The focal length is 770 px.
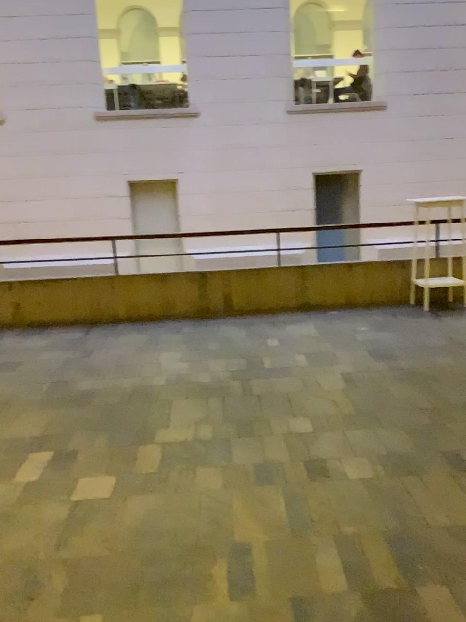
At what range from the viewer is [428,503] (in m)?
3.45

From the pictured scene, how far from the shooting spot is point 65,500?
376 centimetres

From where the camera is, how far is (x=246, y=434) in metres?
4.56

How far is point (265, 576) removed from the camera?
2.91 m

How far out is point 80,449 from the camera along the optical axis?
4.47m

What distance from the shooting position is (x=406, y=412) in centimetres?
478

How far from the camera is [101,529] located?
342 cm

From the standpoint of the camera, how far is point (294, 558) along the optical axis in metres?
3.04

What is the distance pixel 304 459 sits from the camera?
4.11 meters
